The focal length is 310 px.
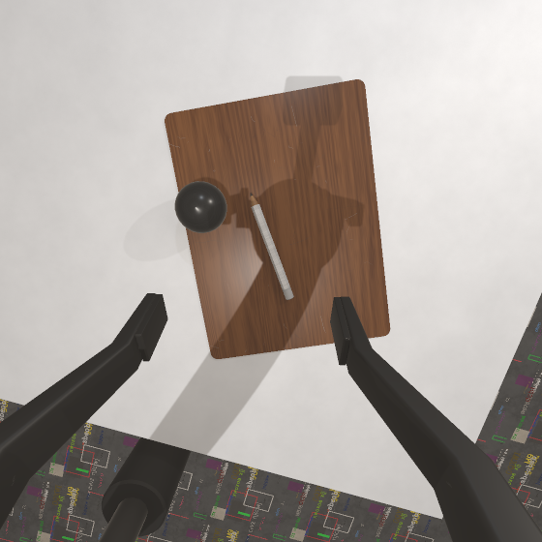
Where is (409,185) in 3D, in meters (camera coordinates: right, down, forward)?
(0.164, -0.101, 0.367)

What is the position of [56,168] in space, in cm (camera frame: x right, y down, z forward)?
(-25.8, -12.3, 37.4)

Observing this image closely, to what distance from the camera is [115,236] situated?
38.6 cm

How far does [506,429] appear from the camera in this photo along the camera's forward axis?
1.158 meters

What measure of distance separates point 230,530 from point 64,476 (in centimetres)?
70.1

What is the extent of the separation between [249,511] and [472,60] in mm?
1527

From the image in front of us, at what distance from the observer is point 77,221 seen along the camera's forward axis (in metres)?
0.384

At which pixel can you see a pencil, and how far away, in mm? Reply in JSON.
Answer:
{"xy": [271, 249], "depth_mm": 371}

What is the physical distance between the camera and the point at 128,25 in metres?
0.348

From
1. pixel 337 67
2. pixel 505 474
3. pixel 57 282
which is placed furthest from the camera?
pixel 505 474

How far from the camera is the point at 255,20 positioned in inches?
13.52

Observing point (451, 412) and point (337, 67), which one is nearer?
point (337, 67)

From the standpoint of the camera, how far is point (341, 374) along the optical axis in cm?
40.7

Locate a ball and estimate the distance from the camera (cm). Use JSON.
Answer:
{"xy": [200, 207], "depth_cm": 32.0}

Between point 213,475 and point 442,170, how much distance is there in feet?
4.361

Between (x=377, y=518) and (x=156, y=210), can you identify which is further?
(x=377, y=518)

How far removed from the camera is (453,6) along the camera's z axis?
0.336 metres

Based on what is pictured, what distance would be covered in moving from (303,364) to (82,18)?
0.480m

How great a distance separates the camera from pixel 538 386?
3.702 feet
